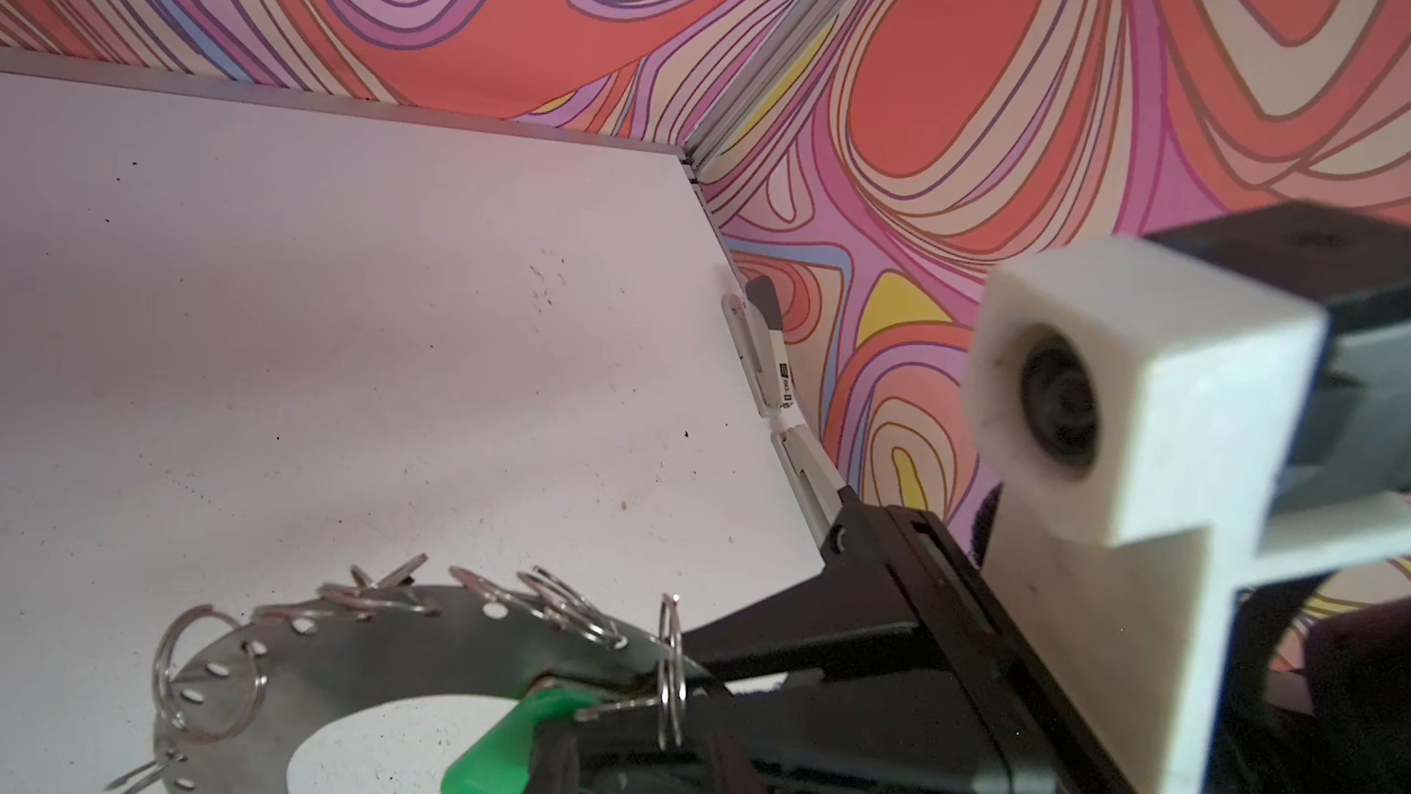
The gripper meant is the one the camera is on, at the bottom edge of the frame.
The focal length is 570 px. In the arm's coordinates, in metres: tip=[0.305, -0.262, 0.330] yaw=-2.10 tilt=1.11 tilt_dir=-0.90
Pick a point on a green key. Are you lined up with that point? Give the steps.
Green key: at (495, 763)
Going straight down, the gripper lands at: (599, 768)
Error right in the picture: about -0.009 m
Error up in the picture: about 0.002 m
Picture right, in the arm's axes = (cos(yaw), sin(yaw)) = (cos(-2.10), sin(-2.10)) = (-0.505, -0.863)
Picture up, in the arm's axes = (-sin(yaw), cos(yaw)) = (0.863, -0.505)
Move = error right * picture right + error up * picture up = -0.009 * (-0.505, -0.863) + 0.002 * (0.863, -0.505) = (0.006, 0.007) m
Goal = tip + move = (0.305, -0.262) + (0.006, 0.007) = (0.311, -0.255) m
Length of the move = sqrt(0.006^2 + 0.007^2) = 0.009 m
Lined up (within 0.02 m)? 0.009 < 0.02, so yes
